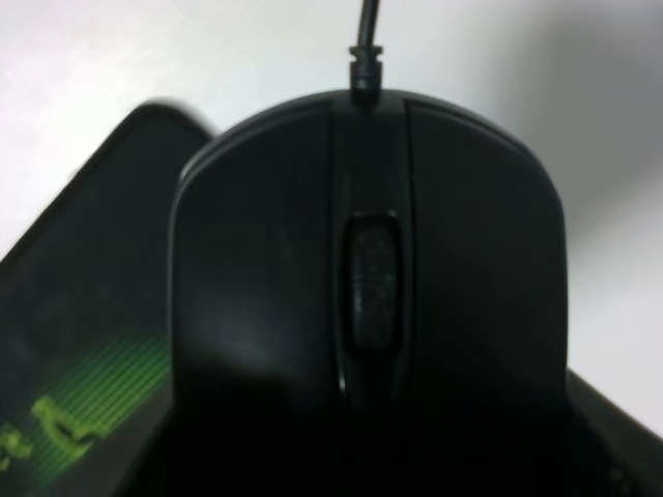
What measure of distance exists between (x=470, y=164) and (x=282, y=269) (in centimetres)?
3.1

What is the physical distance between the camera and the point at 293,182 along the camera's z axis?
89 millimetres

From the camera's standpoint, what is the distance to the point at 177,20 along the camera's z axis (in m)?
0.237

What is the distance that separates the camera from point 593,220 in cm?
26.1

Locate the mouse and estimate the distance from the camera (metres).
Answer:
[368, 300], 0.087 metres

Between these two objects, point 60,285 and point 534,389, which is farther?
point 60,285

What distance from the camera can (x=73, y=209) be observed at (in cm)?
26.6

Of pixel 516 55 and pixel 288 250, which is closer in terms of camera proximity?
pixel 288 250

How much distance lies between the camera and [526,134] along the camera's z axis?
24.9 centimetres

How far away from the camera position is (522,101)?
0.802 feet

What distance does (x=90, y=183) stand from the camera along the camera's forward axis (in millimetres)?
262

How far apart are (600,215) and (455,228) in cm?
19.4

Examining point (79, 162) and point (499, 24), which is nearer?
point (499, 24)

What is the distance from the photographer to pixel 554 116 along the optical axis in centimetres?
24.6

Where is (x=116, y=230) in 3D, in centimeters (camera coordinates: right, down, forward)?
(-9.4, -0.9, 26.8)

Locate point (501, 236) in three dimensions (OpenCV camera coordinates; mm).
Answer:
(23, -2, 90)

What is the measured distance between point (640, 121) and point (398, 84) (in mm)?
95

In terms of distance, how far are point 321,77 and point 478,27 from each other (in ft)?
0.199
